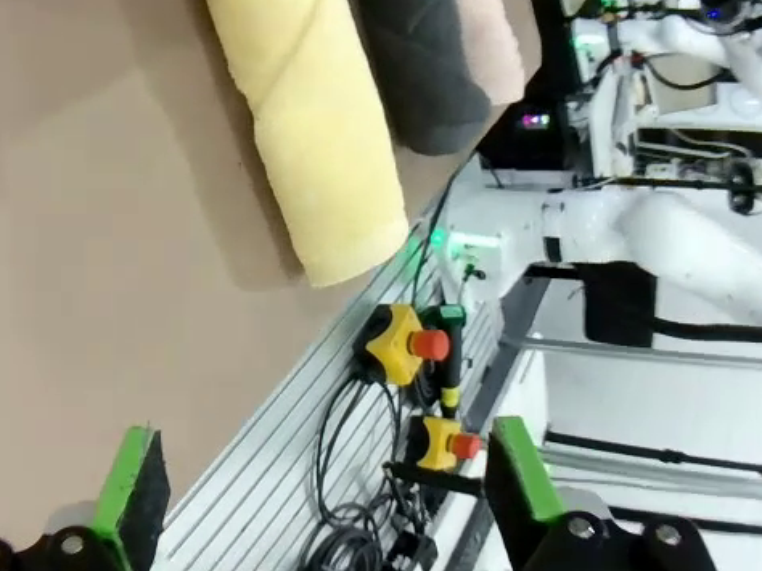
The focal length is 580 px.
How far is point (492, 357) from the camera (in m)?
1.139
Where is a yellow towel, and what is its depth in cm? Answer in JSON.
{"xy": [277, 0], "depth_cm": 29.3}
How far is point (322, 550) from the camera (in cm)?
68.7
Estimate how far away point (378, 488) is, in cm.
80.4
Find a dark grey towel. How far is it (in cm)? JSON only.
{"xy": [438, 108], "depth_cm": 45.7}
